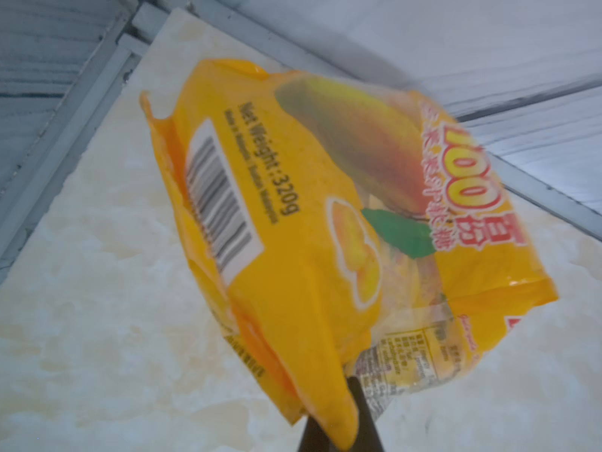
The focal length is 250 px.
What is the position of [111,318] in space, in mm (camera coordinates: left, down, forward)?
(115, 54, 169)

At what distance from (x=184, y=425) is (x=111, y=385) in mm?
49

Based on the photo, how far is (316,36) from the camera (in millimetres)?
195

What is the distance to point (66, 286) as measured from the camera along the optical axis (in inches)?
6.76

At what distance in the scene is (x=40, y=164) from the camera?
210 millimetres

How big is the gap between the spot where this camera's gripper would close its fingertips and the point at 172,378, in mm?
121

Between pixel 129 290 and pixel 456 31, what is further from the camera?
pixel 129 290

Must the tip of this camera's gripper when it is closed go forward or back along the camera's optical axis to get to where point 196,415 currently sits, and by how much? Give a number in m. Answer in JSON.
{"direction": "forward", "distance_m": 0.068}

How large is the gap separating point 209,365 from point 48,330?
95mm

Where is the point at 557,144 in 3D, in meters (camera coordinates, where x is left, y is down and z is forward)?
(-0.187, -0.056, 0.165)

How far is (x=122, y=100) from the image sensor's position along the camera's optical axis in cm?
19.4

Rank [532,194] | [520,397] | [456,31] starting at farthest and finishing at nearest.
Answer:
1. [532,194]
2. [520,397]
3. [456,31]

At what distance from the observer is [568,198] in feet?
0.65

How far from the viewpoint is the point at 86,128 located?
207 millimetres

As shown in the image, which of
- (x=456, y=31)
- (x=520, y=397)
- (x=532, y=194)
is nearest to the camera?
(x=456, y=31)

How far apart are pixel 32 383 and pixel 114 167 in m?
0.13

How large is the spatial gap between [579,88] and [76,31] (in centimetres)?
35.0

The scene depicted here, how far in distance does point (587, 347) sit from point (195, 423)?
0.30m

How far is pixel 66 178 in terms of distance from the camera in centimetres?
18.6

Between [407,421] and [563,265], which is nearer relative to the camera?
[407,421]

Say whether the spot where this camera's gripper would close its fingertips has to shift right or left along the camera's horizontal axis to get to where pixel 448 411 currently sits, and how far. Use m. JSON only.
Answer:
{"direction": "right", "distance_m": 0.092}

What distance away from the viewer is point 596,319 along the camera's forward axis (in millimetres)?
175

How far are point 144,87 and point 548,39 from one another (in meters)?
0.25

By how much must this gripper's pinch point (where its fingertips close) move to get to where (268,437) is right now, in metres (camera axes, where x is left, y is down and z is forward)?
(0.032, 0.071, 0.067)

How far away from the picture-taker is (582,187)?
18.3 centimetres

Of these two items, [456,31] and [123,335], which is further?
[123,335]

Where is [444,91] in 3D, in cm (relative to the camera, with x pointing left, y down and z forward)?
(-10.6, -9.1, 17.6)
